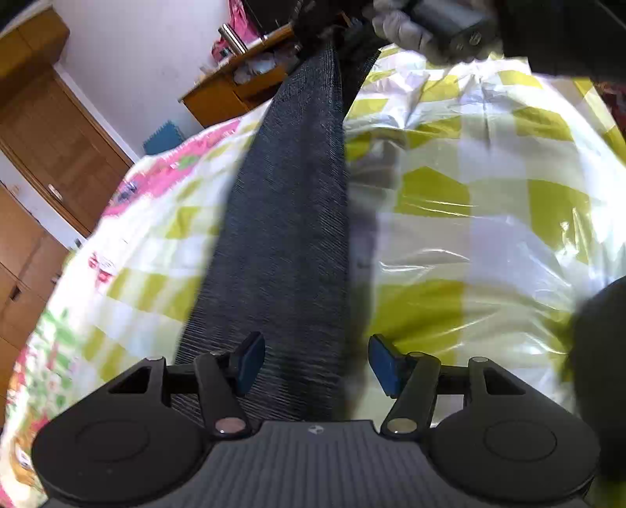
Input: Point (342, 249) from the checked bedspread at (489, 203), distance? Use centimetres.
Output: 10.5
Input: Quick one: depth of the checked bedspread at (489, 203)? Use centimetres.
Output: 16.7
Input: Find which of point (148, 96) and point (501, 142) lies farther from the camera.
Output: point (148, 96)
